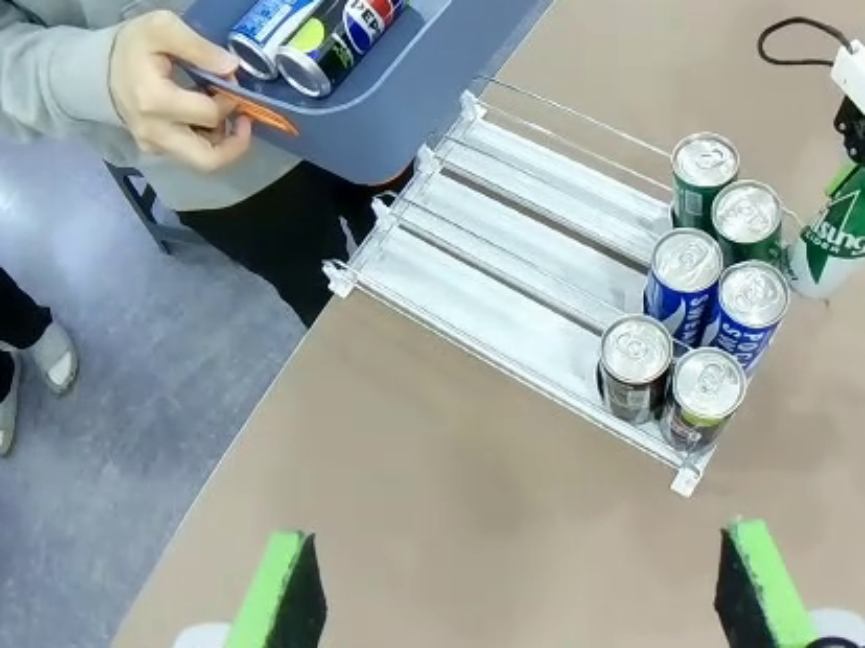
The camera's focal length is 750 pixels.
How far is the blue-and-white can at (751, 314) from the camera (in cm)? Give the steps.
Actual size ≈ 4.5 cm
Edge pixels: (718, 298), (776, 327)
Apparent size = √((776 - 718)² + (327 - 298)²) = 65 px
Distance from the camera = focal length × actual size / apparent size = 750 × 4.5 / 65 = 51.9 cm
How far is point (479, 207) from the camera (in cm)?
71.4
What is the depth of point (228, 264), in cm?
176.8
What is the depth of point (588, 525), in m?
0.594
